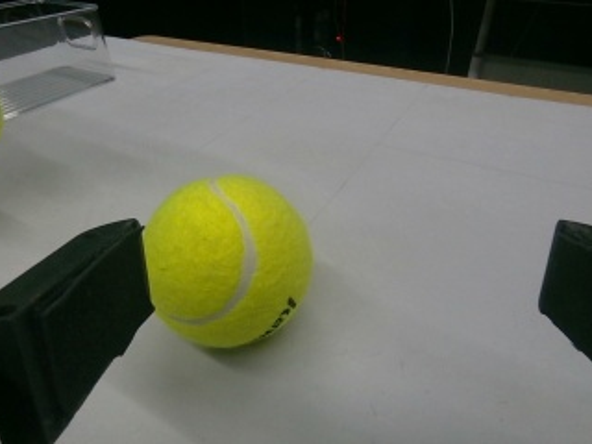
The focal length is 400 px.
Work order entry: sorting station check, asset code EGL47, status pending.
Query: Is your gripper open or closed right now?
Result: My gripper is open, with its two jaws wide apart.
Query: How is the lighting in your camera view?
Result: Dim, with a dark background
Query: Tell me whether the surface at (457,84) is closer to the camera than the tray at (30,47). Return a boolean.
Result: False
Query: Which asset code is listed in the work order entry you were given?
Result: The asset code listed is EGL47.
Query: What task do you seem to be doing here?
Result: I seem to be reaching for a tennis ball on the table to pick it up.
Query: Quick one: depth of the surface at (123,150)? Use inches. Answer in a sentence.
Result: From the viewpoint of this photo, the surface at (123,150) is 12.2 inches away.
